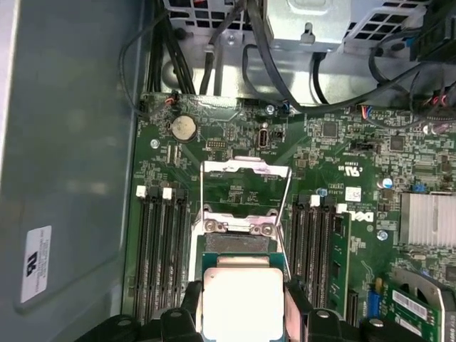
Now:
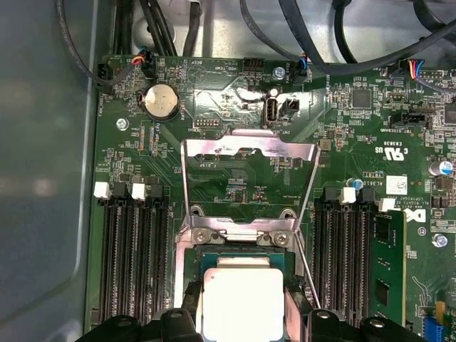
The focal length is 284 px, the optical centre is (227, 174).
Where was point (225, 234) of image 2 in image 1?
[227, 225]
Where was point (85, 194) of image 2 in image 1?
[127, 193]
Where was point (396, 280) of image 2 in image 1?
[344, 261]
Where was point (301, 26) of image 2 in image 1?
[283, 87]
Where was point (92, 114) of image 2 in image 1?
[133, 135]
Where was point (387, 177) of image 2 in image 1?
[346, 188]
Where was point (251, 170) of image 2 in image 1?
[247, 180]
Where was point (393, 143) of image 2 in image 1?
[352, 163]
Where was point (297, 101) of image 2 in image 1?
[281, 132]
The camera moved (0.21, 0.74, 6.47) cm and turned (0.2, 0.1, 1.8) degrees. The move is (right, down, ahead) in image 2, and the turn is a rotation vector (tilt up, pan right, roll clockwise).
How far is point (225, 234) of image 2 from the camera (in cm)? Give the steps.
Match in image 1: (227, 225)
Lens distortion: small
Corrected for the turn = (227, 225) rotated by (-0.2, -0.1, -1.8) degrees = (228, 226)
Disparity in y = 226 − 234 = -8 px, too small to triangulate
Estimated depth ≈ 16.4 cm
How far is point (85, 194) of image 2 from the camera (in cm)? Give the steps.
Match in image 1: (127, 193)
Lens distortion: small
Corrected for the turn = (127, 193) rotated by (-0.2, -0.1, -1.8) degrees = (127, 197)
Disparity in x = 127 − 85 = 42 px
Pixels from centre = 127 − 227 = -100 px
Depth = (focal length × move right − pixels from centre × move ahead) / disparity = (284 × 0.21 − (-100) × 6.47) / 42 = (59.64 − (-647)) / 42 = 706.64 / 42 = 16.8 cm
